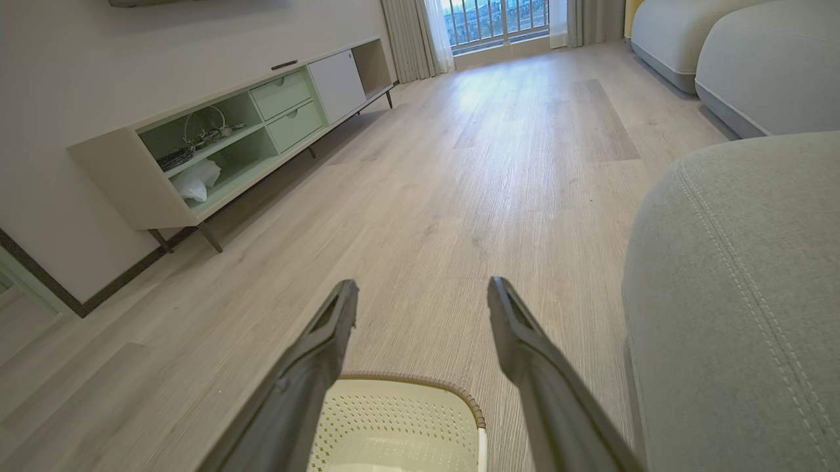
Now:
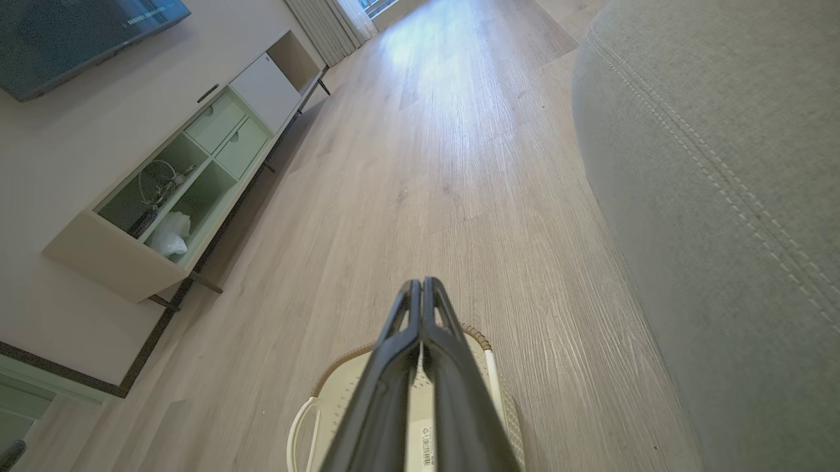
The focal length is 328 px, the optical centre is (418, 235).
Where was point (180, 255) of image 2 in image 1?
[197, 202]
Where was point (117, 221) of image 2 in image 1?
[152, 148]
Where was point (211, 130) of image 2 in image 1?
[274, 99]
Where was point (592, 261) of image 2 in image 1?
[597, 370]
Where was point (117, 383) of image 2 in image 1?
[81, 300]
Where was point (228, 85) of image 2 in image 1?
[306, 65]
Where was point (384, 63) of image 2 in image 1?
[452, 100]
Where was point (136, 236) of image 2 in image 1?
[165, 169]
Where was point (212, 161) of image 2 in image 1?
[264, 127]
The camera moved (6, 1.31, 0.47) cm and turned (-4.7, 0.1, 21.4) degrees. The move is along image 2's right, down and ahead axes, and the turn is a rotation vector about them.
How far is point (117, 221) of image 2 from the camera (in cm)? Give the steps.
In image 1: (152, 148)
Lens distortion: too large to triangulate
Estimated depth ~ 119.2 cm
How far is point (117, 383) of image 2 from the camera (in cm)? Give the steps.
In image 1: (81, 300)
Lens distortion: too large to triangulate
Estimated depth ~ 115.1 cm
